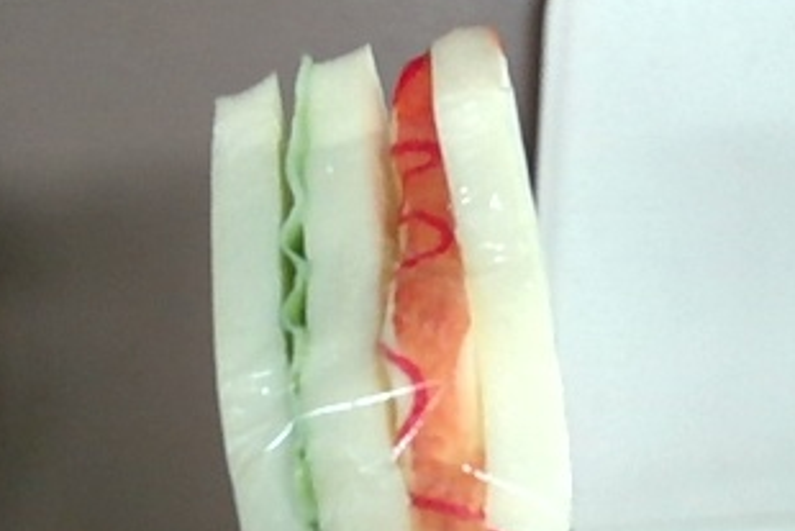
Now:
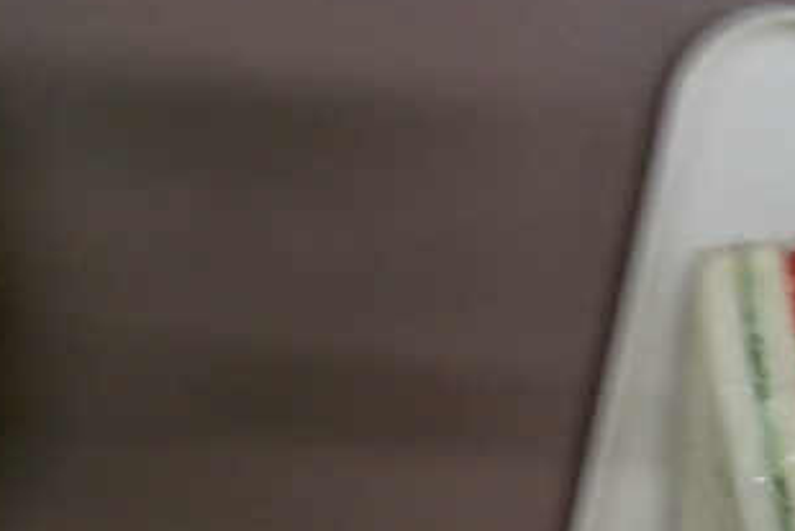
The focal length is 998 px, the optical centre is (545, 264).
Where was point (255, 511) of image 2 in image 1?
hidden
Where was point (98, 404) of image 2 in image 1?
[84, 364]
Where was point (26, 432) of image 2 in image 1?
[17, 404]
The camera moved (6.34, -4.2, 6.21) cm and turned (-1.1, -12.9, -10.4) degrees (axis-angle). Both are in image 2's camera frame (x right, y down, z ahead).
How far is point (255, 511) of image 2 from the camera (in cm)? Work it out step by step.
In image 1: hidden, so can't triangulate
Depth ≈ 34.7 cm
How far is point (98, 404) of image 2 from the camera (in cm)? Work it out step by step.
In image 1: (84, 364)
Lens distortion: small
With the camera's turn undone = (84, 364) rotated by (1.1, 12.9, 10.4) degrees = (326, 279)
Parallax in x = 326 - 98 = 228 px
Pixels from centre = 326 - 545 = -219 px
Depth = (focal length × move right - pixels from centre × move ahead) / parallax = (998 × 6.34 - (-219) × 6.21) / 228 = (6327.32 - (-1359.99)) / 228 = 7687.31 / 228 = 33.7 cm
